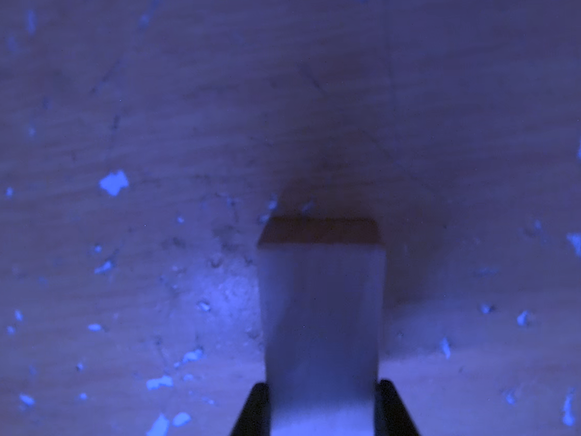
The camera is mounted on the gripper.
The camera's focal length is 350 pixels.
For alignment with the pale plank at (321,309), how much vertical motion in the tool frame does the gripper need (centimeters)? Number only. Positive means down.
-3.1

